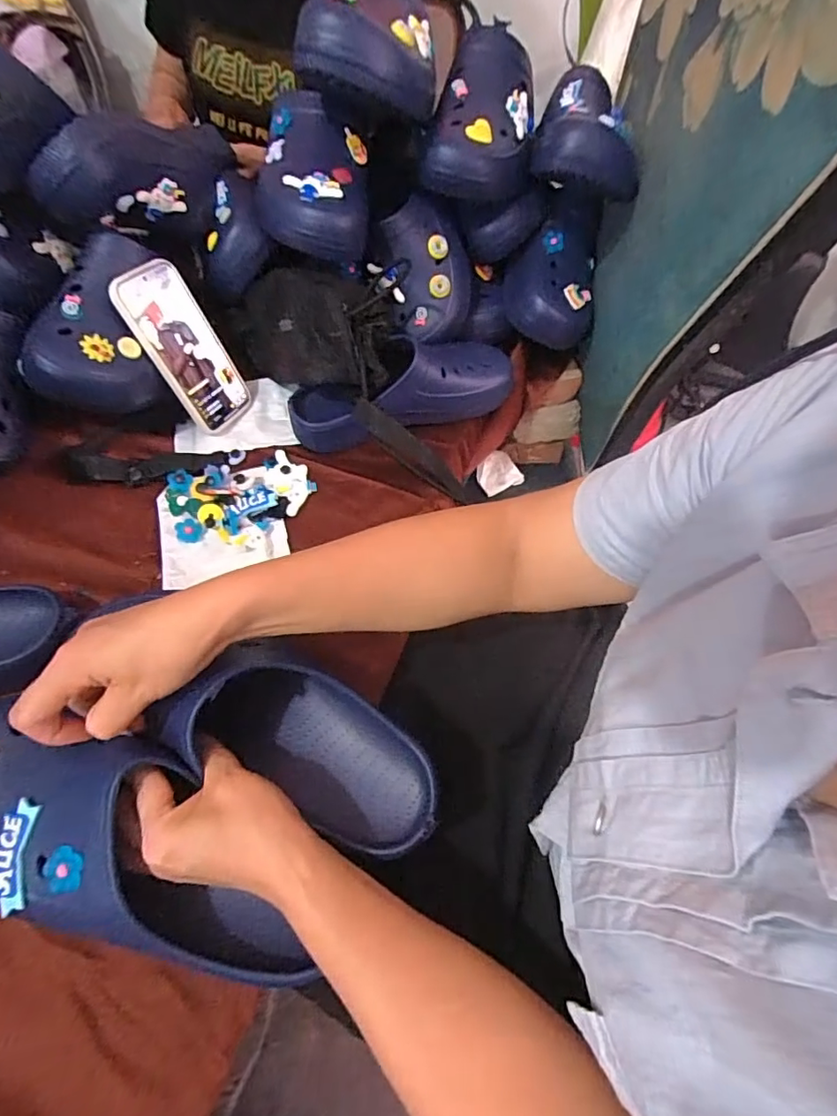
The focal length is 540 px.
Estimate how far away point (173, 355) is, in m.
0.57
